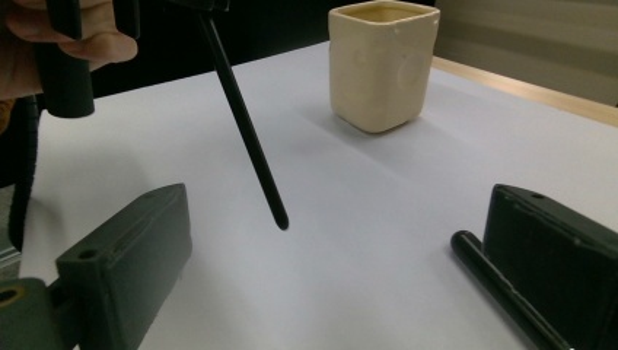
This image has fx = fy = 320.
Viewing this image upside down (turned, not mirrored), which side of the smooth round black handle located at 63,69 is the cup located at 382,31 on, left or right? left
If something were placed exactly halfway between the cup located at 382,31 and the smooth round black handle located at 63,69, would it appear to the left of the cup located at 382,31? yes
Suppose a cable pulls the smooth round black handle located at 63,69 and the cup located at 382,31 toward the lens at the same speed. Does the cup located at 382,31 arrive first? no
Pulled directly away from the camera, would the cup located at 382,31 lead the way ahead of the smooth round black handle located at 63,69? yes
